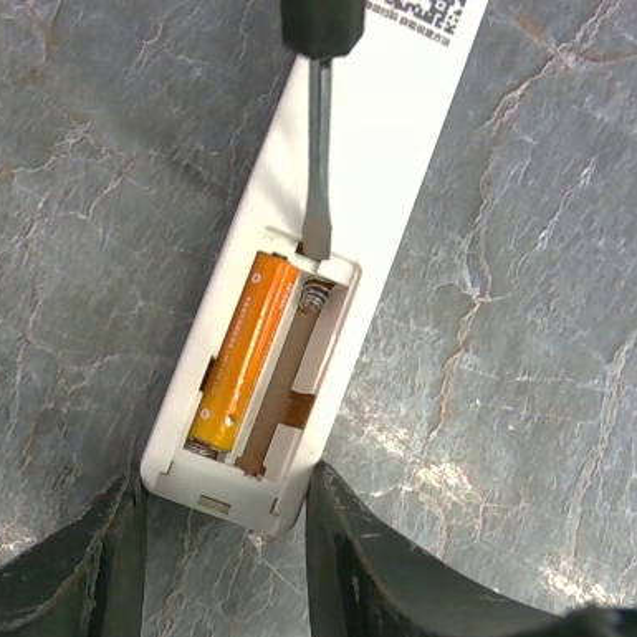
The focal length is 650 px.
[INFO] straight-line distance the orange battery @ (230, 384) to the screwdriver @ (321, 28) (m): 0.068
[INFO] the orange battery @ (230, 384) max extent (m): 0.045
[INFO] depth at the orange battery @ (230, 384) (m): 0.138
